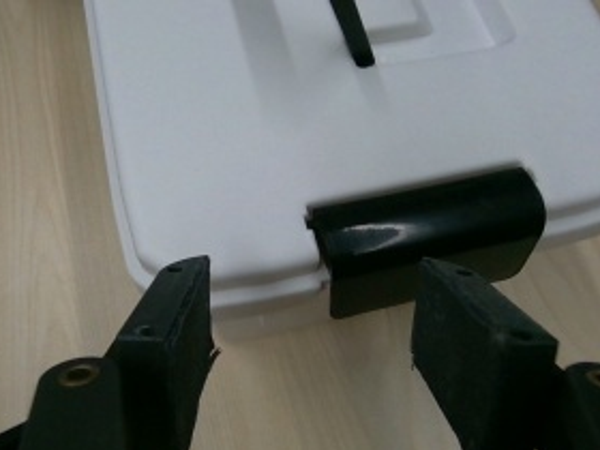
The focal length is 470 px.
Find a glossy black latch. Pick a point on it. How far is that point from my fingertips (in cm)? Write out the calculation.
Where the fingertips would meet: pixel (304, 284), depth ≈ 11.2 cm
Glossy black latch: pixel (468, 221), depth ≈ 13.5 cm
Forward = object depth − fingertip depth = 13.5 − 11.2 = 2.3 cm
Right of the fingertips ≈ 4.9 cm
Down from the fingertips ≈ -1.7 cm
Straight-line distance = √(forward² + right² + down²) = √(2.3² + 4.9² + (-1.7)²) = 5.7 cm
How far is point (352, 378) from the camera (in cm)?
26.4
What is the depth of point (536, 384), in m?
0.07
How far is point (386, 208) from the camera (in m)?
0.14
